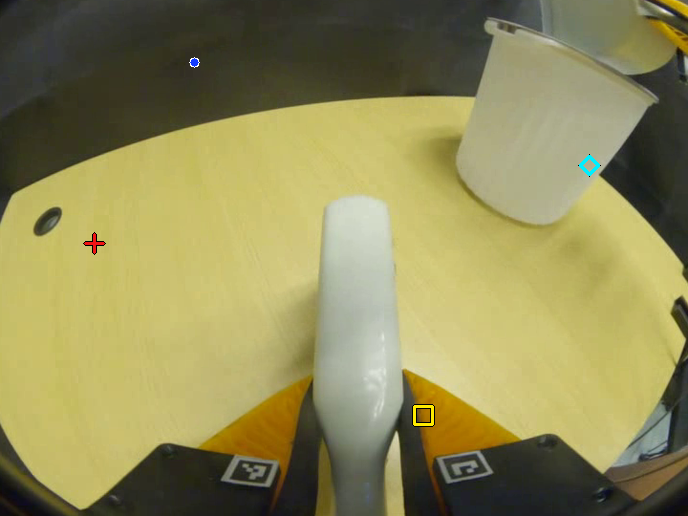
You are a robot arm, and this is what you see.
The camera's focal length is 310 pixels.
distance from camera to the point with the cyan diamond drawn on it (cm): 24
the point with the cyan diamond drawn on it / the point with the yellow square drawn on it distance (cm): 34
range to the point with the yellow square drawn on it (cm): 10
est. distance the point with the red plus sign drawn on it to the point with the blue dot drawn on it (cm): 31
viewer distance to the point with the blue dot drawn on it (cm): 31
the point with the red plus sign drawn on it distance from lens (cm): 26
